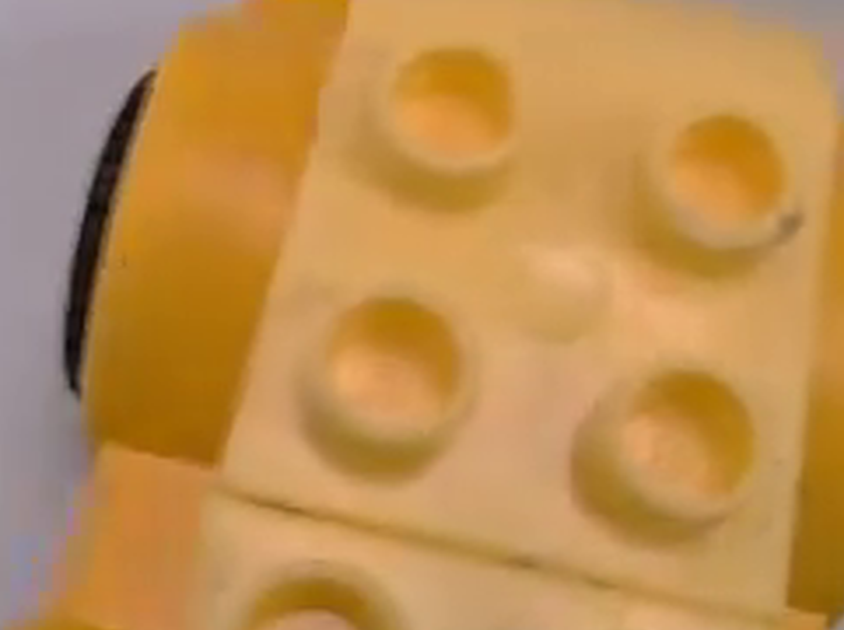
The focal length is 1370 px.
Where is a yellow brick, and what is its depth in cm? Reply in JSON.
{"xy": [537, 337], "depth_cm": 7.7}
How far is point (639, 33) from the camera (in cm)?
8.6
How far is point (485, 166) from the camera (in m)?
0.078
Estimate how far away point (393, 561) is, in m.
0.072
